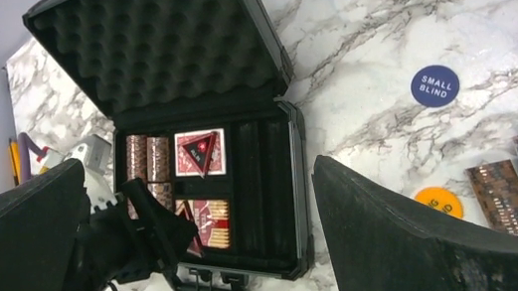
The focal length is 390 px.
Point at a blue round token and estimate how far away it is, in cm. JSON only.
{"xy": [434, 86], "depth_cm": 43.4}
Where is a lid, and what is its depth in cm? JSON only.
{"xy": [165, 27], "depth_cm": 48.3}
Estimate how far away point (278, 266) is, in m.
0.476
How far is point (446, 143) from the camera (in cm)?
42.4
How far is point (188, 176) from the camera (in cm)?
58.8
